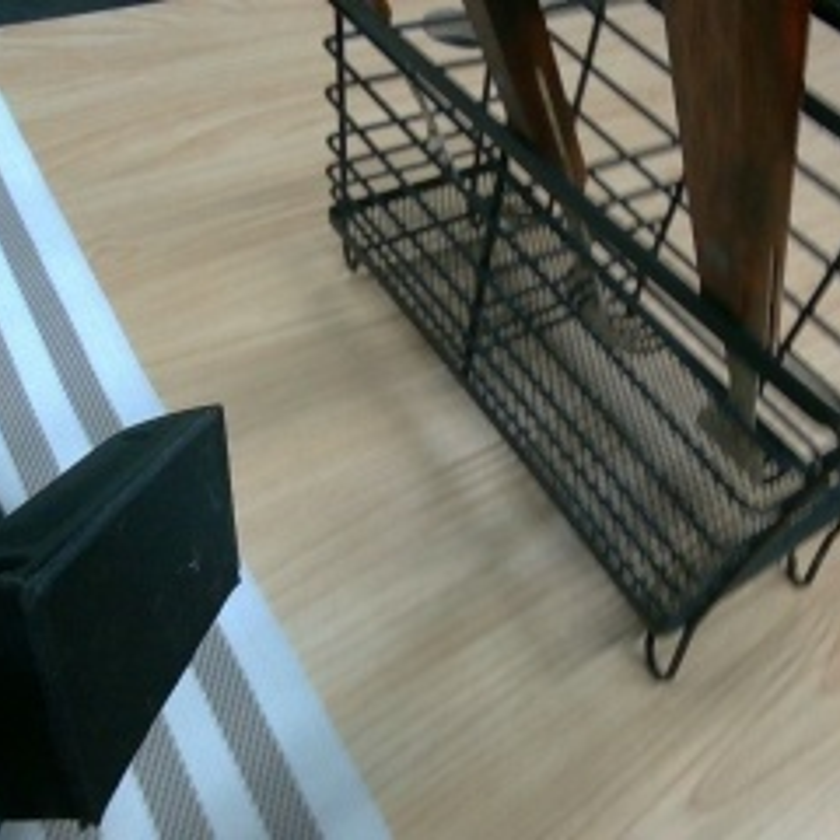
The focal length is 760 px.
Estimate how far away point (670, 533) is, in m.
0.258
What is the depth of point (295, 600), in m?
0.229
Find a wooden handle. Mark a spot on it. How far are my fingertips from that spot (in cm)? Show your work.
Where the fingertips would meet: at (558, 470), depth ≈ 11.4 cm
Wooden handle: at (516, 43), depth ≈ 14.4 cm
Ahead = object depth - fingertip depth = 14.4 - 11.4 = 3.0 cm
Right of the fingertips ≈ -0.5 cm
Down from the fingertips ≈ -7.9 cm
Straight-line distance = √(ahead² + right² + down²) = √(3.0² + (-0.5)² + (-7.9)²) = 8.5 cm
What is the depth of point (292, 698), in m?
0.212
